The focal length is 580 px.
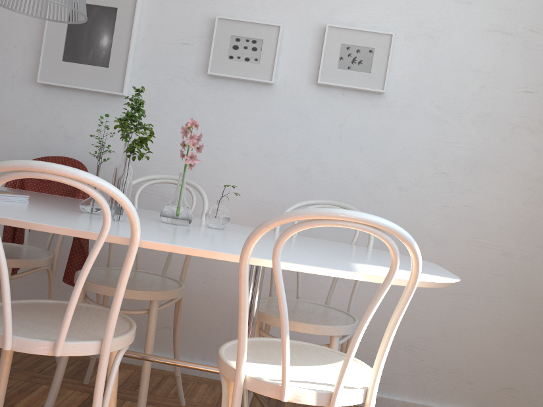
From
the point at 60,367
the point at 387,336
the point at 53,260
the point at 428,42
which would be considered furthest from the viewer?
the point at 428,42

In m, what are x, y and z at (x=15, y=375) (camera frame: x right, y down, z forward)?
(-1.06, 0.71, 2.43)

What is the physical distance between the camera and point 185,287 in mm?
2776

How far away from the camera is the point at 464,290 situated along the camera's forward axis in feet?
8.79

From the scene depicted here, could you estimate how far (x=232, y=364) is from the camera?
4.48ft

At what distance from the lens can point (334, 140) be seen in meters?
2.71

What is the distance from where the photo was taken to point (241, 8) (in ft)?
8.96

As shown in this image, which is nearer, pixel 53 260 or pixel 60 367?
pixel 60 367

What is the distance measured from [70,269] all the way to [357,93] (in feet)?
4.95

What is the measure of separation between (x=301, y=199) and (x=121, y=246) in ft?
2.93

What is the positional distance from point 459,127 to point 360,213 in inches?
67.0

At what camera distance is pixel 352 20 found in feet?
8.83

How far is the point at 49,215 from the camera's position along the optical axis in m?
1.56

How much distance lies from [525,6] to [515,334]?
1.49m

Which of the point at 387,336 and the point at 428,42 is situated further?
the point at 428,42

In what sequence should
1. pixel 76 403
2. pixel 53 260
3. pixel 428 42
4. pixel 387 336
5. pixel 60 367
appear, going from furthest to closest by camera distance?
pixel 428 42, pixel 53 260, pixel 76 403, pixel 60 367, pixel 387 336

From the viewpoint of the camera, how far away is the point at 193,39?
9.02 ft

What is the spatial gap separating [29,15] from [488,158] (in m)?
1.98

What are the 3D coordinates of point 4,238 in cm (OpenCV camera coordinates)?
(-120, 16, 263)

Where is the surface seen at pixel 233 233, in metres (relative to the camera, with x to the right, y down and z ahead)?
(-0.12, 0.10, 1.86)

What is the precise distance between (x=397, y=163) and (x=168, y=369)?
145 centimetres

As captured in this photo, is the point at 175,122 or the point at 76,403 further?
the point at 175,122

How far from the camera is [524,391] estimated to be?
8.76ft
